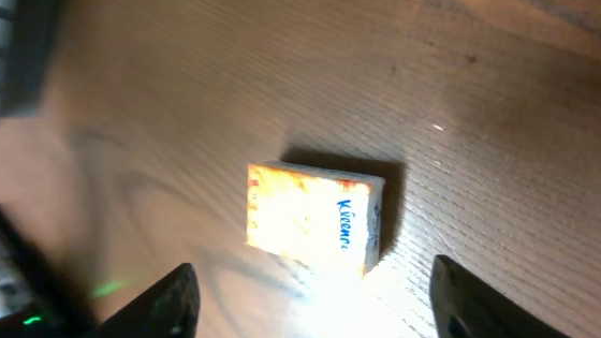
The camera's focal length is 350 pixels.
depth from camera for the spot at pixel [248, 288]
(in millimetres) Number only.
247
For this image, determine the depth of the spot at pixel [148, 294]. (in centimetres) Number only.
7.5
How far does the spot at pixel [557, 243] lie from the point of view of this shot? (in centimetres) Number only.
15.1
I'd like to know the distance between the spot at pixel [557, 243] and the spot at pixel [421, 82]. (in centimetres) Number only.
9.6
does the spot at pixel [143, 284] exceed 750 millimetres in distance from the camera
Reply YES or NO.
NO
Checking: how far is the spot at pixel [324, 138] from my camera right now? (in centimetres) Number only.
20.5
